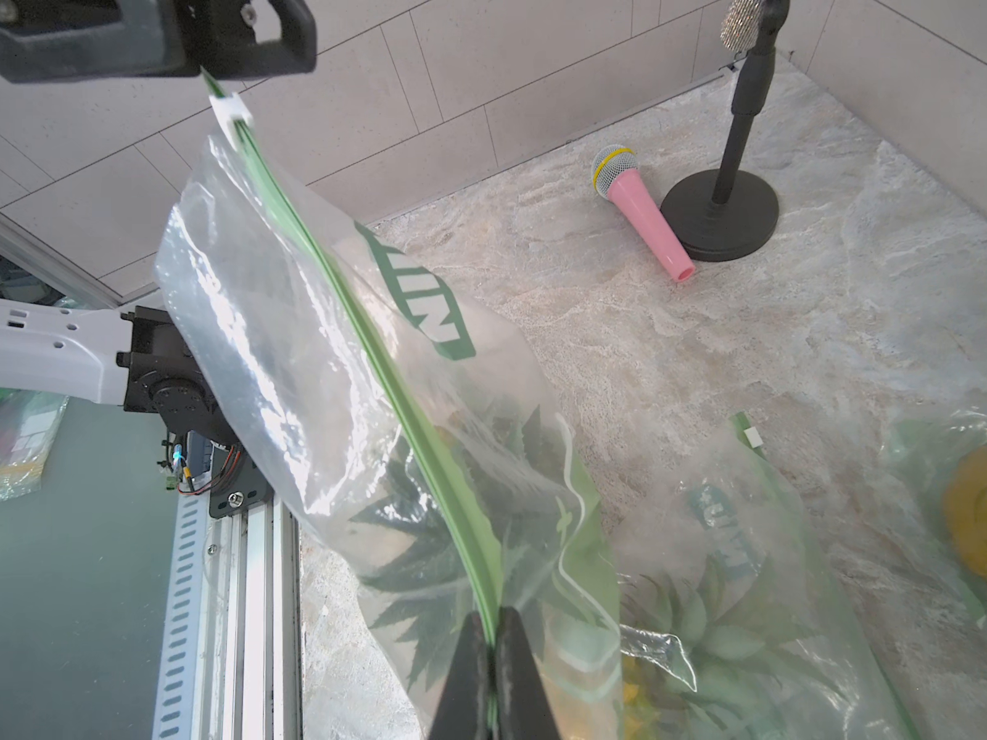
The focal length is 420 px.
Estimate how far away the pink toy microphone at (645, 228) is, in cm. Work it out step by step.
Actual size ≈ 16.4 cm
Edge pixels: (602, 149), (671, 276)
Apparent size = √((671 - 602)² + (276 - 149)²) = 145 px
Distance from the camera = focal length · actual size / apparent size = 420 · 16.4 / 145 = 47.5 cm
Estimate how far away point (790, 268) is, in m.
0.413
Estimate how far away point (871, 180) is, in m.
0.432
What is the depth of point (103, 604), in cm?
44.5
